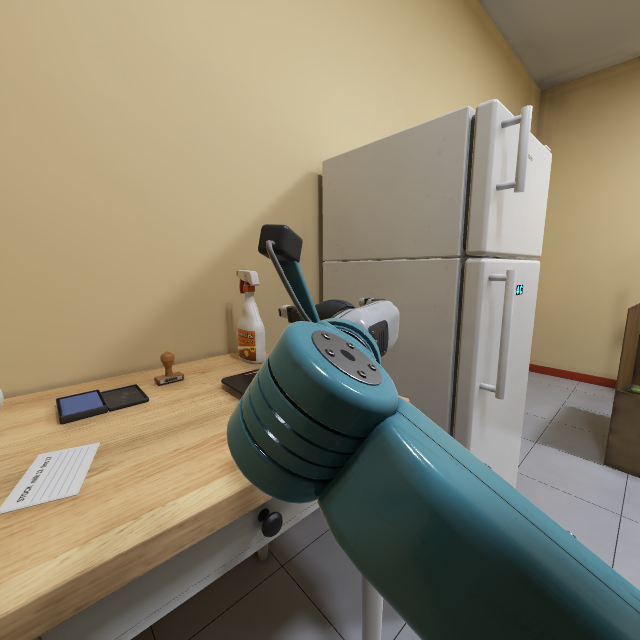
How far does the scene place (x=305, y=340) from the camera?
140mm

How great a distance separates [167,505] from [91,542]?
0.072 meters

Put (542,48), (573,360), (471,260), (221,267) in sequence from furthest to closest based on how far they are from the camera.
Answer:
(573,360) → (542,48) → (221,267) → (471,260)

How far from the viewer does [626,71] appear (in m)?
2.441

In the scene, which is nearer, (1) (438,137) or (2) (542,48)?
(1) (438,137)

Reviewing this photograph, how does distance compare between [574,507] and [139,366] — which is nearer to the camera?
[139,366]

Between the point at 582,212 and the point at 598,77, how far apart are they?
3.517 ft

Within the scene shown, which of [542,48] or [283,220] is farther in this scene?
[542,48]

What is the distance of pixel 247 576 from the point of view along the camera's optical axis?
107.2 cm

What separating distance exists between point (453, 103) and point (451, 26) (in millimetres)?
371

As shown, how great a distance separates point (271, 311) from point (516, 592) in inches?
41.84

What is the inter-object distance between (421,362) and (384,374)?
32.88 inches

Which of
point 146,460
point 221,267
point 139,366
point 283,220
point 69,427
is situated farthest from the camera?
point 283,220

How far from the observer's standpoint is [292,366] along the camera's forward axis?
0.128 meters

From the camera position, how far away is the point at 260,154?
1026mm

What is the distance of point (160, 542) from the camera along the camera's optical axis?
32.7 cm

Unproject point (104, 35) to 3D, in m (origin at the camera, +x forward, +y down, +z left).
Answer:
(0.723, -0.665, 0.504)

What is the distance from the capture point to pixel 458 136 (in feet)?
2.591

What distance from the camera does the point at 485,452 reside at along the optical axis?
96.4 cm

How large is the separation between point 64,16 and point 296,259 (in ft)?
3.140

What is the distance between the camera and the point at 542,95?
2840mm

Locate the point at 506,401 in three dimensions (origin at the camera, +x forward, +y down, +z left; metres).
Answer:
(1.052, 0.277, -0.635)

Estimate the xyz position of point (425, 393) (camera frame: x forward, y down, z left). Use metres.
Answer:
(0.945, 0.225, -0.323)
